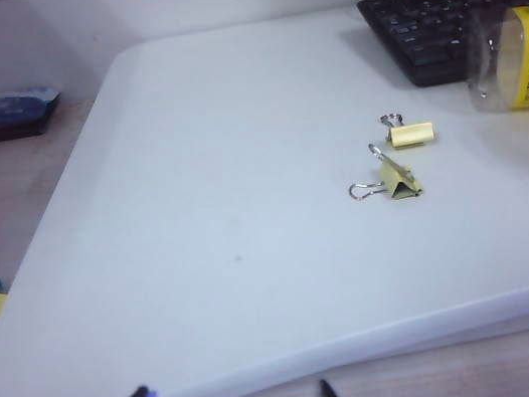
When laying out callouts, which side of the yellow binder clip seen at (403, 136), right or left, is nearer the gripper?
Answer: left
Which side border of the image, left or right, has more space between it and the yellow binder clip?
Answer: left
